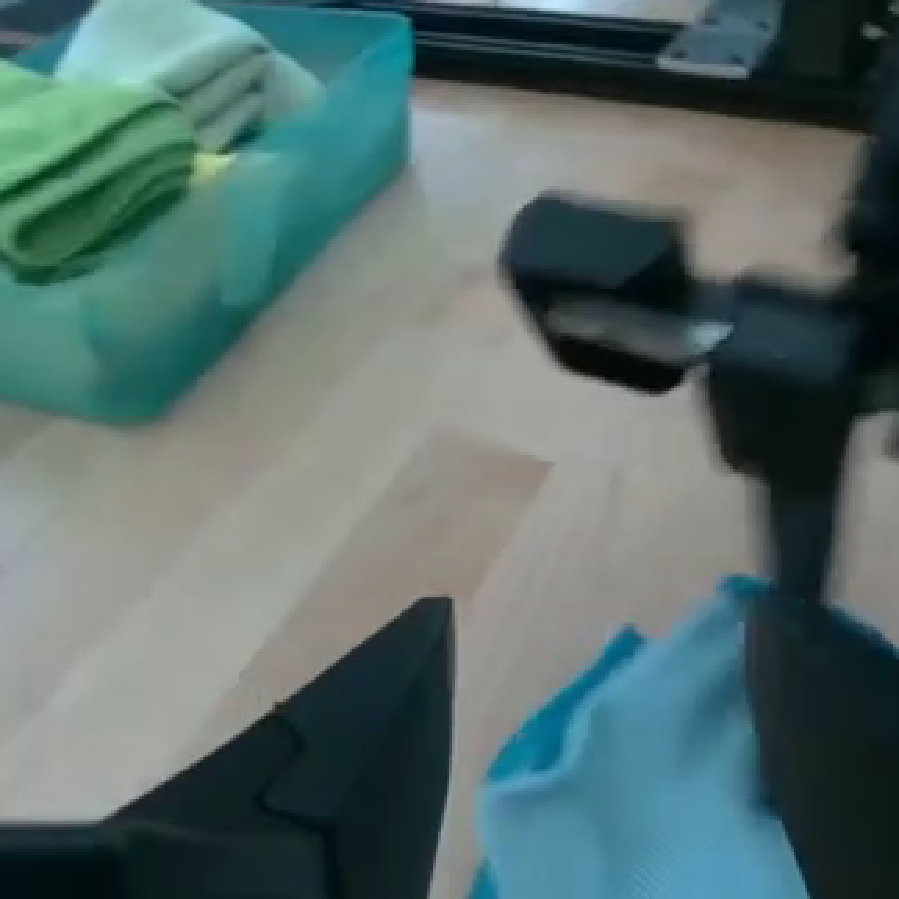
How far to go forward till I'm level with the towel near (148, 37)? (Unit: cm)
36.0 cm.
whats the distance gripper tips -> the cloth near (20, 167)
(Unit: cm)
29.6 cm.
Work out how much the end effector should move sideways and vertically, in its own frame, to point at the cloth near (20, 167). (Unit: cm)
18.3 cm left; 5.4 cm up.
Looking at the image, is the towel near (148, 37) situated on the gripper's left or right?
Left.
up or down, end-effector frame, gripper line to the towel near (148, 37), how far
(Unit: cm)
11.0 cm up.
